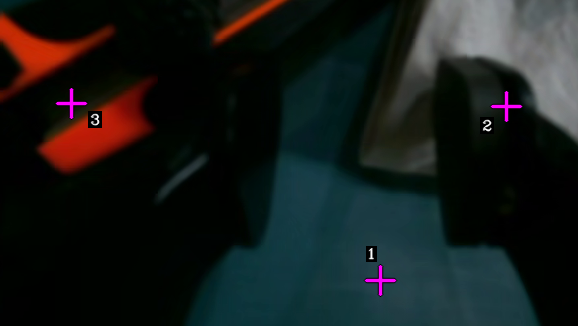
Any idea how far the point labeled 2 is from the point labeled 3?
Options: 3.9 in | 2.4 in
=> 3.9 in
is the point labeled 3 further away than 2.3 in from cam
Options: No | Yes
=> Yes
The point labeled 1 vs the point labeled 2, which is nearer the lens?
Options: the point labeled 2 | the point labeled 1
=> the point labeled 2
